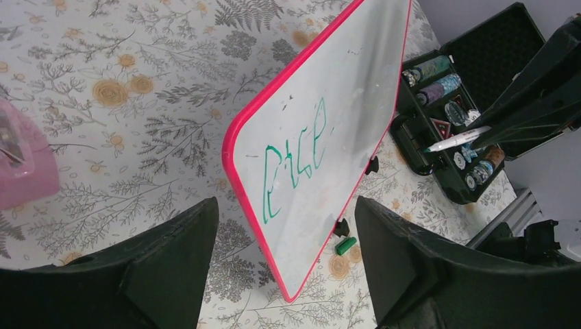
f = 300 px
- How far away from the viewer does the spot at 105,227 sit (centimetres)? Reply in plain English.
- The depth of the spot at 105,227 is 33.4 cm.
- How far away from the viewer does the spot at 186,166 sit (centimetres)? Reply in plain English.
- The depth of the spot at 186,166 is 39.8 cm.
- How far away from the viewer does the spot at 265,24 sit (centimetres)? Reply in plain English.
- The depth of the spot at 265,24 is 54.5 cm.
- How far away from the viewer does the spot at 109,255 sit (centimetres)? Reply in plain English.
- The depth of the spot at 109,255 is 7.4 cm.
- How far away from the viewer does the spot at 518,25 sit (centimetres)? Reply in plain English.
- The depth of the spot at 518,25 is 69.8 cm.
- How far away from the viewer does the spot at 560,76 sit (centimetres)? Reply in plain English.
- The depth of the spot at 560,76 is 26.1 cm.
